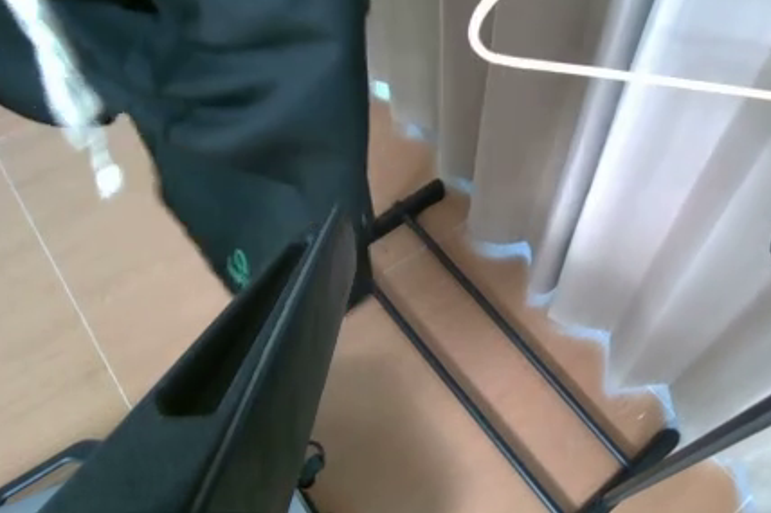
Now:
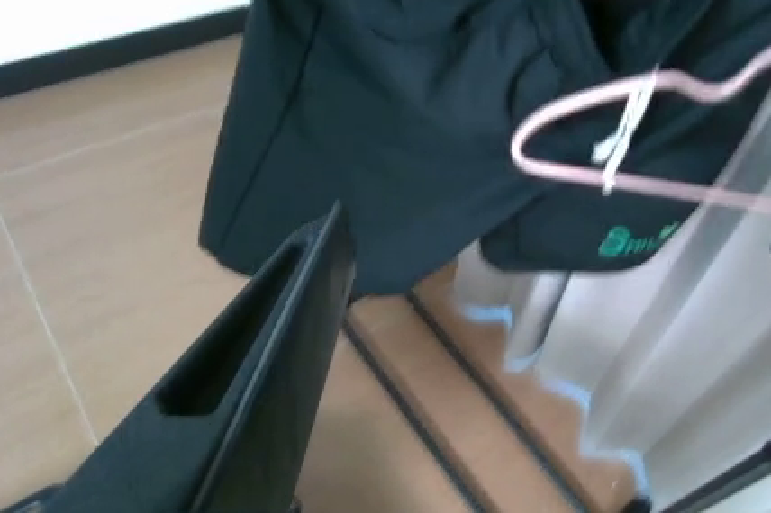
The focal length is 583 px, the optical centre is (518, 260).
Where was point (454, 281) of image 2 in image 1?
[468, 219]
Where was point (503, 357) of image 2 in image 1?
[524, 292]
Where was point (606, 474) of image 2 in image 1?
[632, 407]
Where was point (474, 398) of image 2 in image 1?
[495, 337]
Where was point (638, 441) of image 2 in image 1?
[665, 375]
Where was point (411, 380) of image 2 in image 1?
[430, 322]
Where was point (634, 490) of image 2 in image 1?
[662, 421]
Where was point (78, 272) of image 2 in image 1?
[89, 231]
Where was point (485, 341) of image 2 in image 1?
[504, 277]
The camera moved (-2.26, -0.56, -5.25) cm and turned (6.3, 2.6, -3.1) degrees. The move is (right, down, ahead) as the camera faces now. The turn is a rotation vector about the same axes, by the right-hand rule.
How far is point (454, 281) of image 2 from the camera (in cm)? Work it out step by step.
Same point in image 1: (468, 219)
Lens distortion: small
Corrected for the turn = (468, 219) rotated by (-6.3, -2.6, 3.1) degrees = (442, 280)
Shift in x = 442 - 454 = -12 px
Pixels from centre = 442 - 518 = -76 px
Depth = (focal length * move right - pixels from centre * move ahead) / shift = (583 * (-2.26) - (-76) * (-5.25)) / (-12) = (-1317.58 - 399) / (-12) = -1716.58 / (-12) = 143.0 cm
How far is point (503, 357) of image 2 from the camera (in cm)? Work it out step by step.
Same point in image 1: (524, 292)
Lens distortion: small
Corrected for the turn = (524, 292) rotated by (-6.3, -2.6, 3.1) degrees = (494, 357)
Shift in x = 494 - 503 = -9 px, too small to triangulate
Depth ~ 136.9 cm
